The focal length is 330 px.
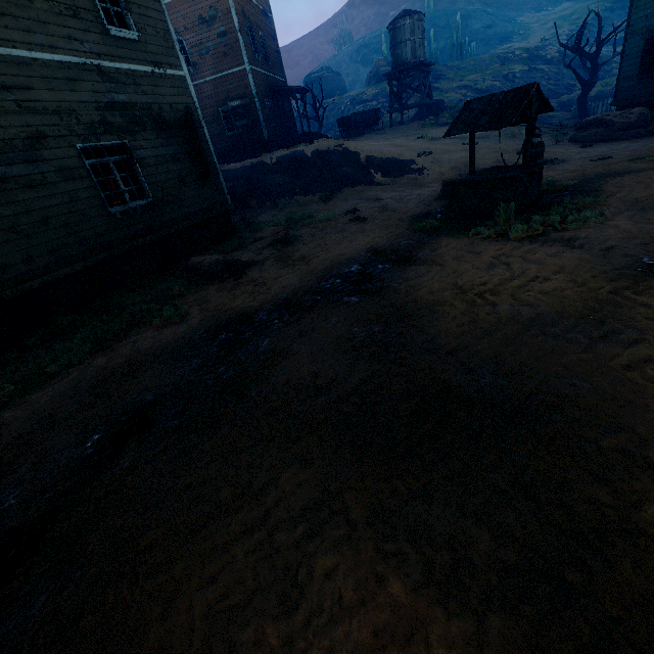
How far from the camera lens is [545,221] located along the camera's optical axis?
6.29 metres

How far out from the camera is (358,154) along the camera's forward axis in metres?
16.0

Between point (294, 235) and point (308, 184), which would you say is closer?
point (294, 235)

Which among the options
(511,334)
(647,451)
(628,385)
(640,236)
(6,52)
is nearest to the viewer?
(647,451)

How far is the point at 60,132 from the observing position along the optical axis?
23.7 feet

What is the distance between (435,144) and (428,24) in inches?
2520

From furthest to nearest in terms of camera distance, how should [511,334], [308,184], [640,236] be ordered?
[308,184], [640,236], [511,334]

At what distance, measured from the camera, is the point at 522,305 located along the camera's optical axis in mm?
3928

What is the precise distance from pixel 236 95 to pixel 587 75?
37119mm

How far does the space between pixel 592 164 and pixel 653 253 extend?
829cm

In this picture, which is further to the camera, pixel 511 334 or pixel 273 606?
pixel 511 334

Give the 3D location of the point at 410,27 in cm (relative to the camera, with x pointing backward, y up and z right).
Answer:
(-2233, 2048, 569)

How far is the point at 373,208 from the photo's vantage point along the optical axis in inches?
437

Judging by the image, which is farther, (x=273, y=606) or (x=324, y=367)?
(x=324, y=367)

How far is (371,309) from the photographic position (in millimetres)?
4762

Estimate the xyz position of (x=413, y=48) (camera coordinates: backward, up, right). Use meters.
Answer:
(-22.88, 19.48, 6.04)

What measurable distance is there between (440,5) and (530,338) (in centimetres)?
9946

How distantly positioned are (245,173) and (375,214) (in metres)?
10.9

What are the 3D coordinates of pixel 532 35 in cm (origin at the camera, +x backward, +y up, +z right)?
(-5128, 4575, 3229)

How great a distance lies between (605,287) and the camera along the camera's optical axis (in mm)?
3734

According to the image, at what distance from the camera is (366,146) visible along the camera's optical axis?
16500 millimetres

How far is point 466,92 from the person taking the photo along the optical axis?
3256 cm

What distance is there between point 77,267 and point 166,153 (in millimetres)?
4466
